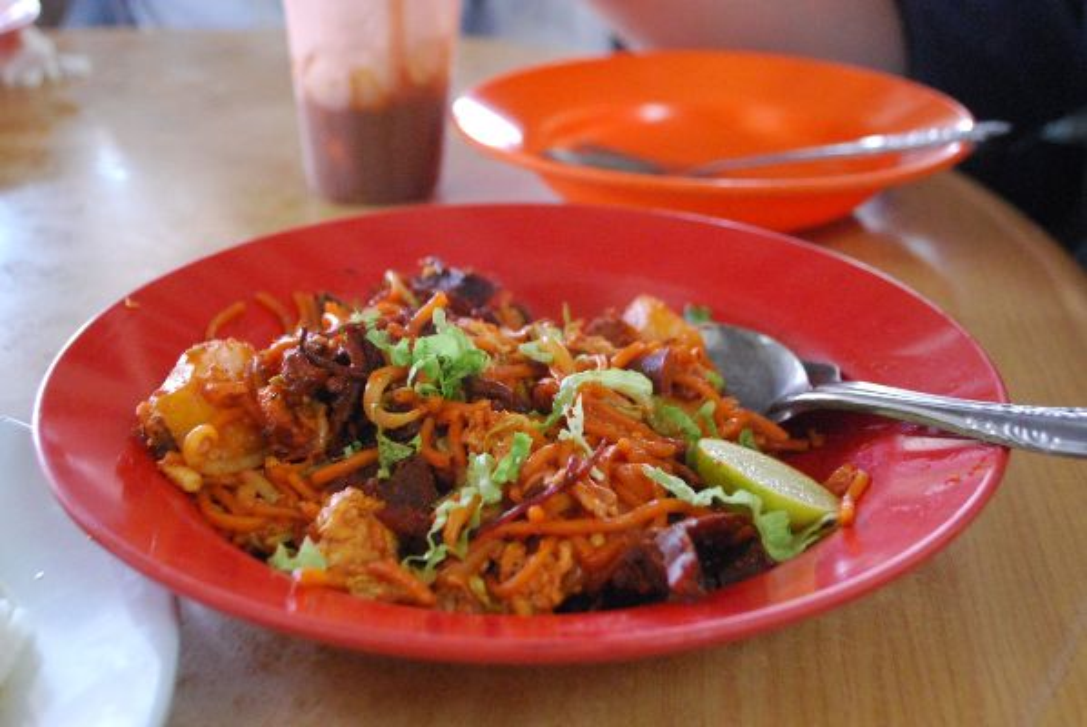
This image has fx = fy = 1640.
how long is the metal spoon near [773, 159]
Report lengths in millimetres. Just the number.

167

Actual length of the fried noodle dish near [475, 449], please. Report lengths in millimetres. Just the number.

172

Which item takes up more length in the real world, the orange bowl near [711, 128] or the chunk of meat near [680, 562]?

orange bowl

